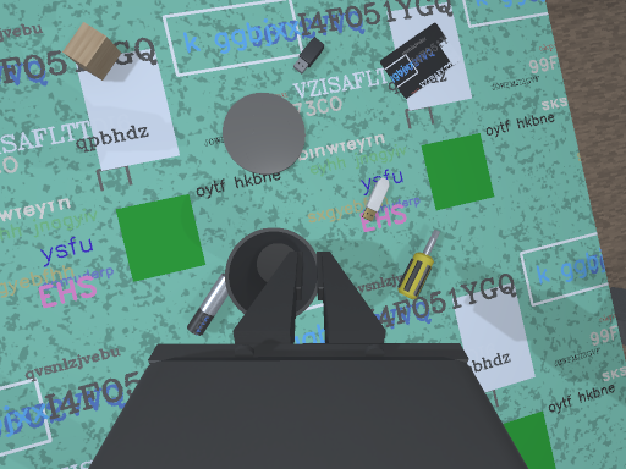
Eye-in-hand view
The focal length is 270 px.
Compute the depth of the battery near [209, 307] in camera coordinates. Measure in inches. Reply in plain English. Close to 10.8 inches.
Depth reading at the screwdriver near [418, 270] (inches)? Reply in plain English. Close to 11.4 inches.
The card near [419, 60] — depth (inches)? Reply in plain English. 12.5 inches from the camera.
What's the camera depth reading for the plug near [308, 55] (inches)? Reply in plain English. It's roughly 11.6 inches from the lens.
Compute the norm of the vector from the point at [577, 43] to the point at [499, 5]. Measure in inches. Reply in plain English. They're about 57.1 inches apart.
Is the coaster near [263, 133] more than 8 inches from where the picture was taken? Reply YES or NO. YES
